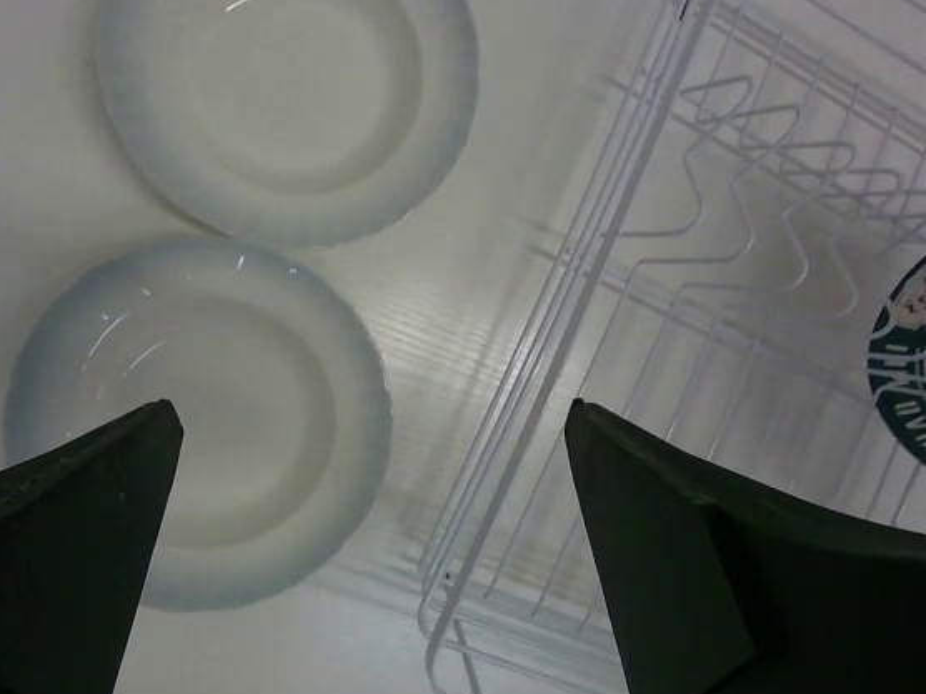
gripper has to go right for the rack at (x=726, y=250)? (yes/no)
Yes.
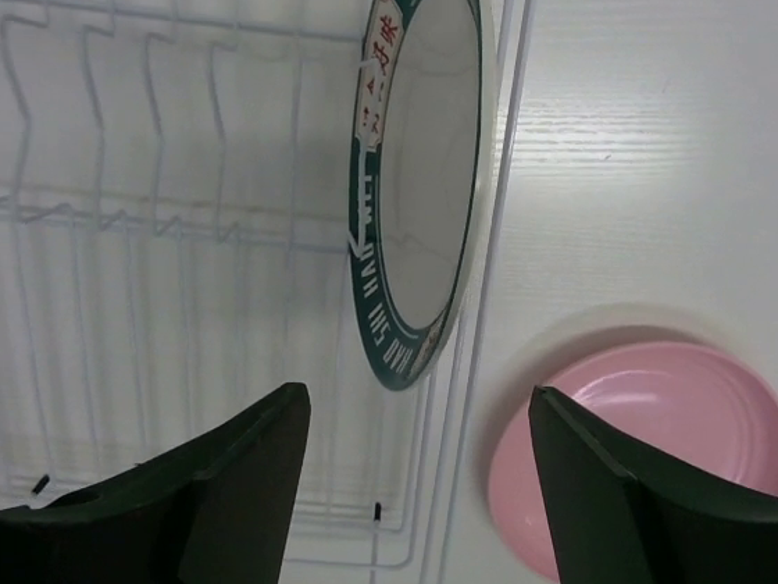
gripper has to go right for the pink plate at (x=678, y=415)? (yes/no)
Yes.
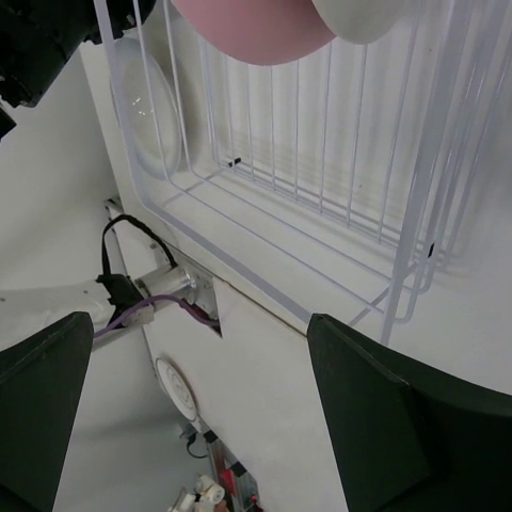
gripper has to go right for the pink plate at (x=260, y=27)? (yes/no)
Yes.
